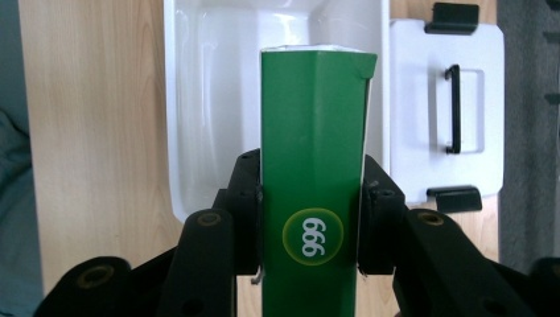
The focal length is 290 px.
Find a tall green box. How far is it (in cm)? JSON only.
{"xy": [316, 75], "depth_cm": 7.4}
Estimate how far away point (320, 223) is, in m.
0.082
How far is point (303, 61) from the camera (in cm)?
7.4
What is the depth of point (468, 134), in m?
0.373
